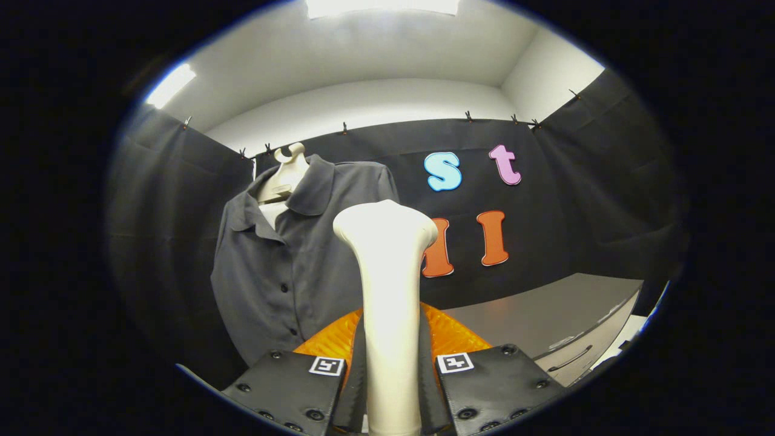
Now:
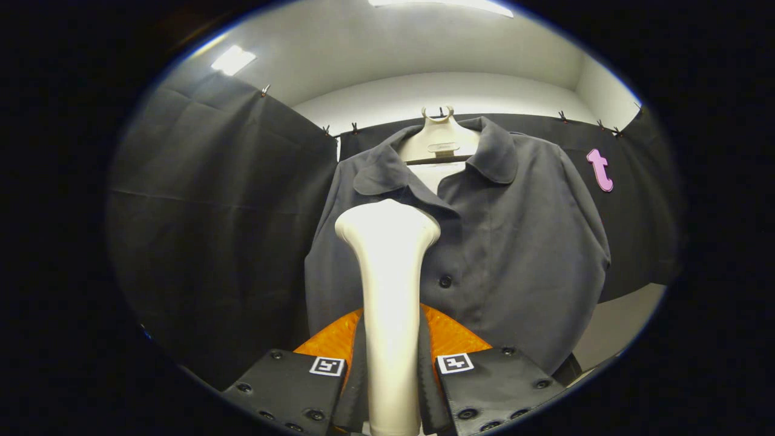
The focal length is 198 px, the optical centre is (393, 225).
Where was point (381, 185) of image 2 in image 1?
[244, 223]
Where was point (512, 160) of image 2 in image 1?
[326, 193]
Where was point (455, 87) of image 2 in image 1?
[365, 96]
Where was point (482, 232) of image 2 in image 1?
[301, 253]
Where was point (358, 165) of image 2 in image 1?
[235, 206]
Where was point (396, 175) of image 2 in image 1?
[250, 216]
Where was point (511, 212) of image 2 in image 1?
[320, 237]
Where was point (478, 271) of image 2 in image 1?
[300, 282]
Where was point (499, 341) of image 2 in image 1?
hidden
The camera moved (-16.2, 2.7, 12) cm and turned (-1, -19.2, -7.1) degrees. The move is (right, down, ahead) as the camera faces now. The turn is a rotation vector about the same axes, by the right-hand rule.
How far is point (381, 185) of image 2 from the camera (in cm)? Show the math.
In image 1: (244, 223)
Lens distortion: too large to triangulate
Estimated depth ≈ 28.6 cm
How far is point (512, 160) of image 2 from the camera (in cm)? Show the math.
In image 1: (326, 193)
Lens distortion: too large to triangulate
Estimated depth ≈ 23.1 cm
